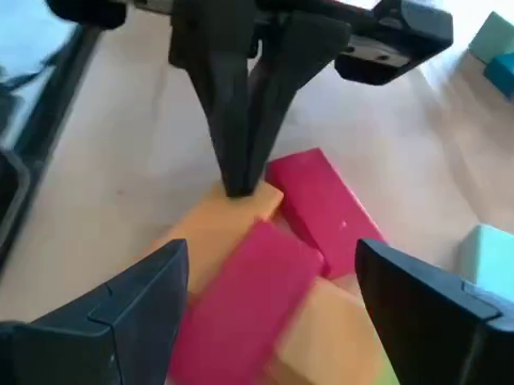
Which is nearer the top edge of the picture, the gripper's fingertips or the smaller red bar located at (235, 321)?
the gripper's fingertips
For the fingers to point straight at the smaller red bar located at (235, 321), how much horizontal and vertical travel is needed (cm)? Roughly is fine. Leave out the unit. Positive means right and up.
-1, -2
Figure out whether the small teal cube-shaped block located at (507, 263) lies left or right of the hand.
right
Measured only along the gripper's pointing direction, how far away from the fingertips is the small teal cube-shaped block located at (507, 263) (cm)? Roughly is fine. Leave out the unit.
3
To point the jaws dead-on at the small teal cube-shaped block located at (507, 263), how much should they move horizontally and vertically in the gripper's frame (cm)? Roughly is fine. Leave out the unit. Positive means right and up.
10, -2
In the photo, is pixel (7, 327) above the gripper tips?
no
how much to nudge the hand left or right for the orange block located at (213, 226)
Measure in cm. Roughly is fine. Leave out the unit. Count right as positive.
-2
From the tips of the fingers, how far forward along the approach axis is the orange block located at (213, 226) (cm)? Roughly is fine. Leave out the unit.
3
